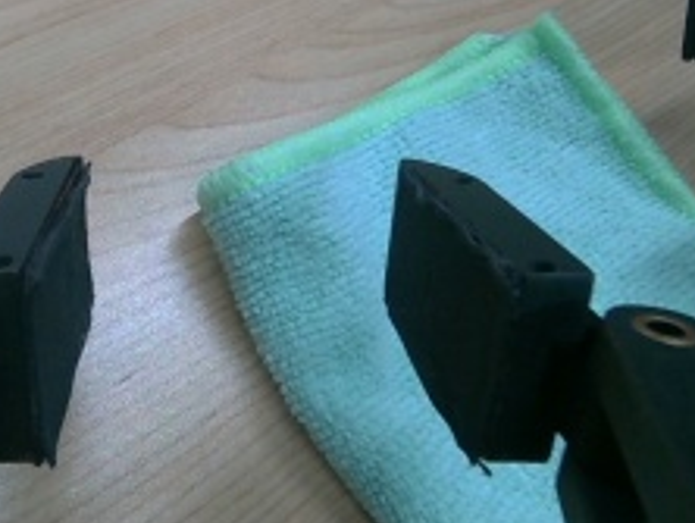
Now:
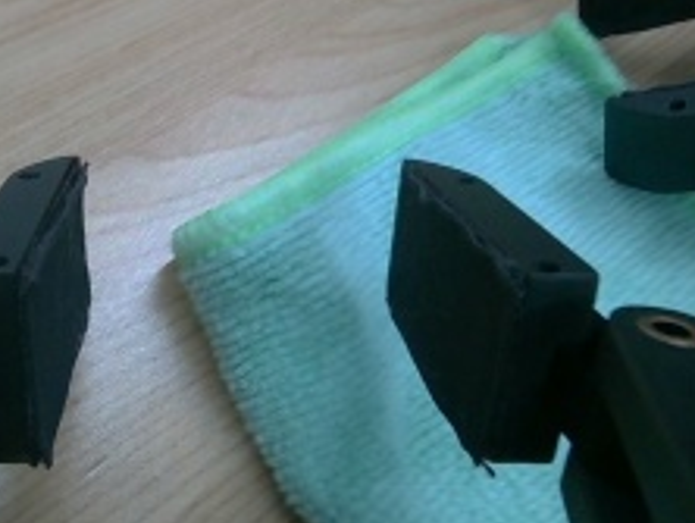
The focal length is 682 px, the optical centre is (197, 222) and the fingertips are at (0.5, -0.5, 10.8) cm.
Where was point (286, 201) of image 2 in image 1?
[296, 157]
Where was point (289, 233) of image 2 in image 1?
[299, 182]
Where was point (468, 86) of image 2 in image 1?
[458, 75]
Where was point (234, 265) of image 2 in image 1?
[252, 207]
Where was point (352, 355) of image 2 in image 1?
[351, 288]
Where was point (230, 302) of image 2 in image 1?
[246, 239]
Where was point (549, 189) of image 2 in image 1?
[528, 166]
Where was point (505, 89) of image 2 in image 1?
[491, 79]
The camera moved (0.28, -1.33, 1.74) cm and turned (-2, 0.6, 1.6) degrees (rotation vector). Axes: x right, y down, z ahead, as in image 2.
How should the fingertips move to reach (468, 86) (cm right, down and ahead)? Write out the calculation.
In image 1: (458, 75)
Lens distortion: small
Without the rotation = (458, 75) rotated by (2, -0.6, -1.6) degrees = (447, 43)
Disparity in y = 43 - 86 = -43 px
Pixels from centre = 43 - 222 = -179 px
Depth = (focal length × move down - pixels from centre × move ahead) / disparity = (682 × (-1.33) - (-179) × 1.74) / (-43) = (-907.06 - (-311.46)) / (-43) = -595.6 / (-43) = 13.9 cm
Right of the camera = (x - centre x) × depth / focal length = (468 - 197) × 13.9 / 682 = 5.5 cm
Down from the camera = (y - centre y) × depth / focal length = (86 - 222) × 13.9 / 682 = -2.8 cm
From the fingertips = (right, down, depth) - fingertips = (5.5, -2.8, 13.9) - (0.5, -0.5, 10.8) = (5.0, -2.3, 3.1) cm
Is that point where the fingertips would close? no
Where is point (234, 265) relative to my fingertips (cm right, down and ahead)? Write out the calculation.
In image 1: (252, 207)
Lens distortion: small
Without the rotation = (252, 207) rotated by (2, -0.6, -1.6) degrees = (244, 182)
Disparity in y = 182 - 265 = -83 px
Pixels from centre = 182 - 222 = -40 px
Depth = (focal length × move down - pixels from centre × move ahead) / disparity = (682 × (-1.33) - (-40) × 1.74) / (-83) = (-907.06 - (-69.6)) / (-83) = -837.46 / (-83) = 10.1 cm
Right of the camera = (x - centre x) × depth / focal length = (234 - 197) × 10.1 / 682 = 0.5 cm
Down from the camera = (y - centre y) × depth / focal length = (265 - 222) × 10.1 / 682 = 0.6 cm
From the fingertips = (right, down, depth) - fingertips = (0.5, 0.6, 10.1) - (0.5, -0.5, 10.8) = (0.0, 1.1, -0.7) cm
Is that point where the fingertips would close? yes
